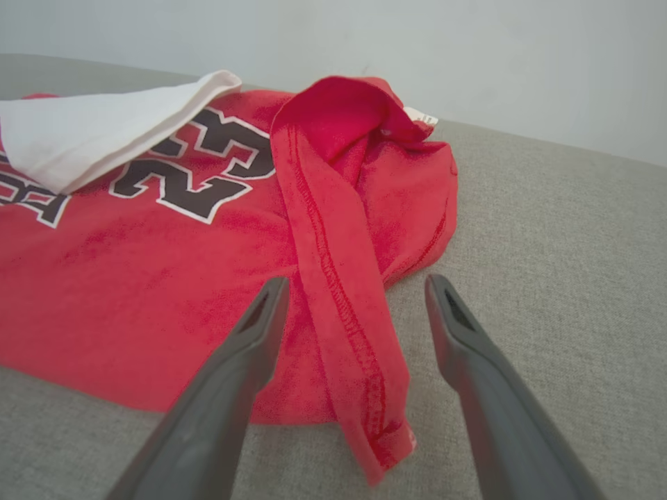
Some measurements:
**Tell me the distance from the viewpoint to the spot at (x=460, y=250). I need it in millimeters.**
193 mm.

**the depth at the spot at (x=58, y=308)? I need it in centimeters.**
16 cm.

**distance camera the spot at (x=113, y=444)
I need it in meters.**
0.13 m.

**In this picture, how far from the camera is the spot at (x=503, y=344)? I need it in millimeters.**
150 mm.

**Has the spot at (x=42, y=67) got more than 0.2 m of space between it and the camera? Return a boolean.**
True

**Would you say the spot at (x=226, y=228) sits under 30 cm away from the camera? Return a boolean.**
True

